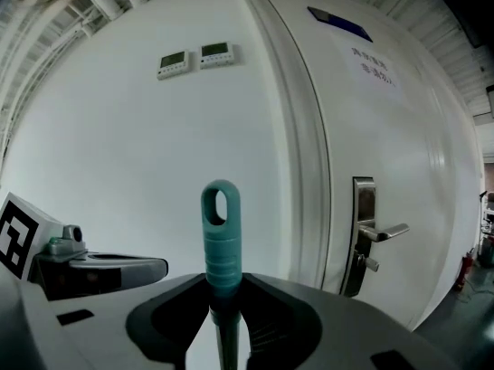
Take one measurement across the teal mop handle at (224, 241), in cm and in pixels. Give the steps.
Physical size: about 2.5 cm
Edge pixels: (203, 241), (241, 241)
Apparent size = 241 - 203 = 38 px
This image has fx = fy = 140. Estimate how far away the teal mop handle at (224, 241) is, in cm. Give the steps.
Depth = focal length * physical size / apparent size = 140 * 2.5 / 38 = 9.2 cm
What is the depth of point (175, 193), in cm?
29.7
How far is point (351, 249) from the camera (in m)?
0.264
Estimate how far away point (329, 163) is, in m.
0.256
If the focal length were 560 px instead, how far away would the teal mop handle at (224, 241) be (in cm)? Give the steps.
Depth = focal length * physical size / apparent size = 560 * 2.5 / 38 = 36.8 cm
